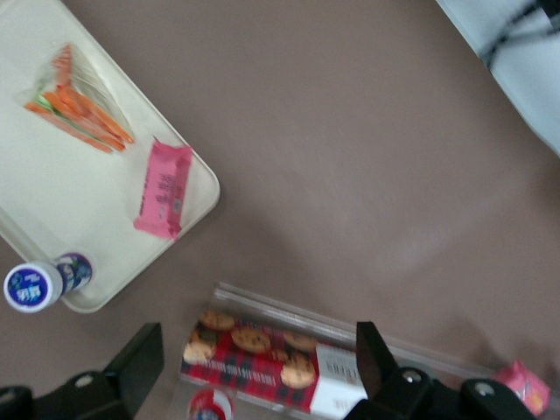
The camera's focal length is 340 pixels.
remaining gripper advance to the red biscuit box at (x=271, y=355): 20.0 cm
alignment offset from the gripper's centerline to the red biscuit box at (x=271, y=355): left 0.5 cm, down 13.4 cm
